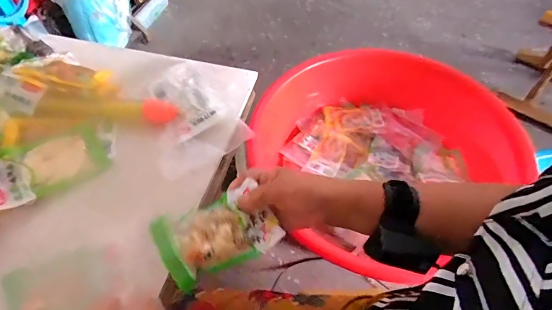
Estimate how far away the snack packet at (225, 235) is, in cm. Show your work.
Endpoints: (166, 270), (272, 214)
Physical size ~ 12.2 cm
Apparent size = sqrt((272 - 166)**2 + (270 - 214)**2) = 120 px
Focal length ~ 350 px
Distance from the camera = focal length * physical size / apparent size = 350 * 12.2 / 120 = 35.6 cm
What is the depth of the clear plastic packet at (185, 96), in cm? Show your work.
Endpoints: (166, 70), (205, 130)
Physical size ~ 10.5 cm
Apparent size = sqrt((205 - 166)**2 + (130 - 70)**2) = 72 px
Distance from the camera = focal length * physical size / apparent size = 350 * 10.5 / 72 = 51.0 cm
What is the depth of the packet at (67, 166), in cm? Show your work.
Endpoints: (26, 170), (114, 136)
Physical size ~ 12.3 cm
Apparent size = sqrt((114 - 26)**2 + (170 - 136)**2) = 94 px
Distance from the camera = focal length * physical size / apparent size = 350 * 12.3 / 94 = 45.8 cm
